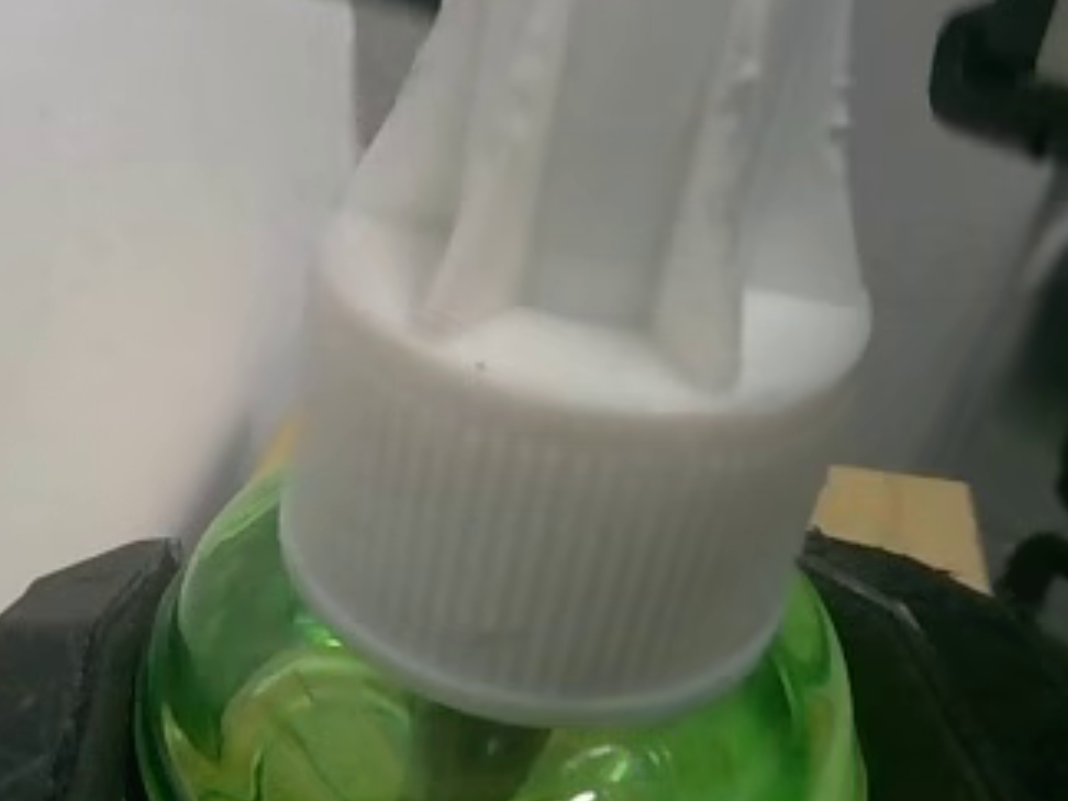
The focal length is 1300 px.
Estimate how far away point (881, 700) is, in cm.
7.2
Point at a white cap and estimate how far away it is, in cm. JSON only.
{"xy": [588, 331], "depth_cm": 5.7}
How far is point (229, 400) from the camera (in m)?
0.504
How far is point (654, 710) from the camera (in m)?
0.063
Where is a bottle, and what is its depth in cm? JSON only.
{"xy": [499, 753], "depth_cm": 6.5}
